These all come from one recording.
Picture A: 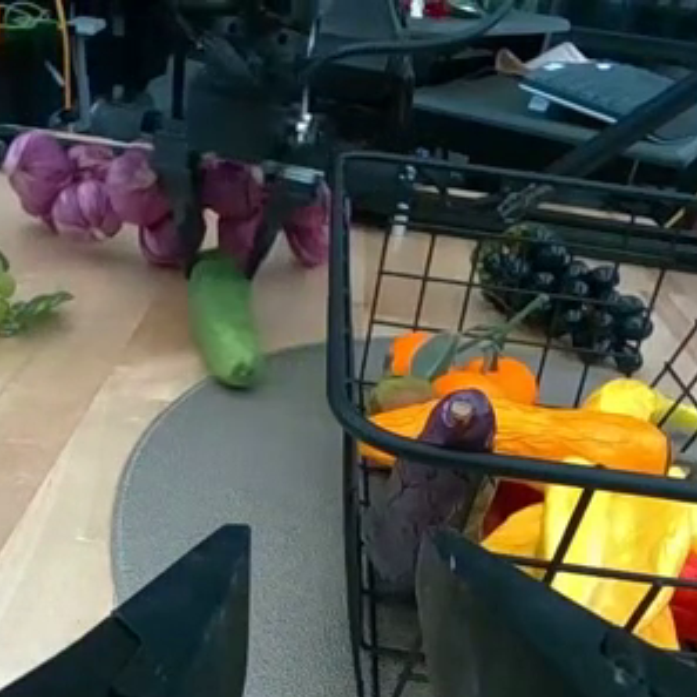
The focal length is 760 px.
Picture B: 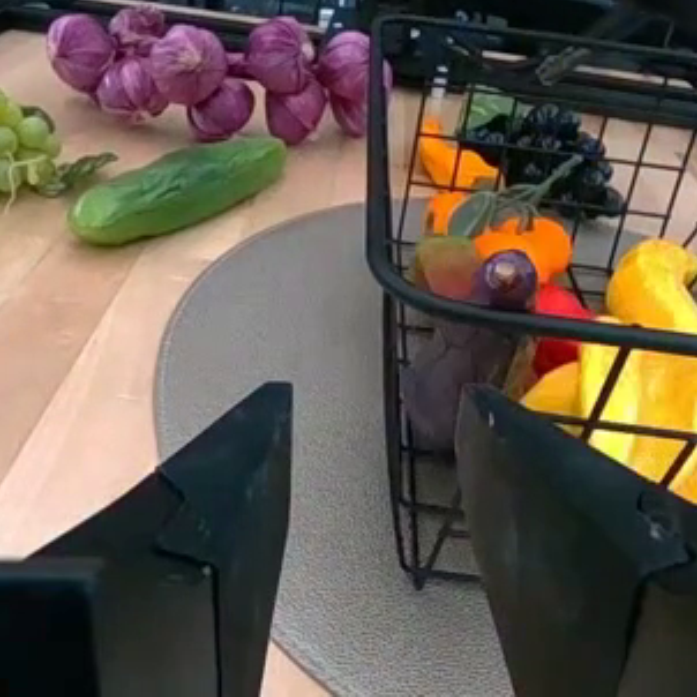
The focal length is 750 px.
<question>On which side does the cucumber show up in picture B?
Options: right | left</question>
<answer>left</answer>
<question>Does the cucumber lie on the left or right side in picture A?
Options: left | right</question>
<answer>left</answer>
